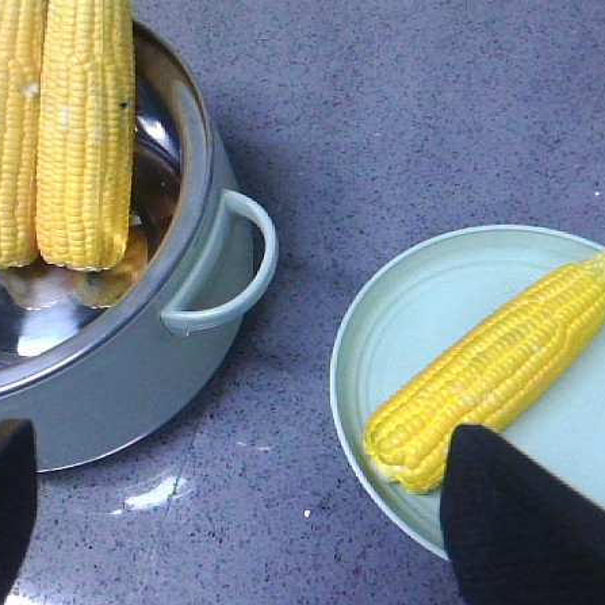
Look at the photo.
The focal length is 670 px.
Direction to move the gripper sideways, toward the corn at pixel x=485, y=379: right.
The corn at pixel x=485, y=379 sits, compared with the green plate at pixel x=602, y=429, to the left in the photo.
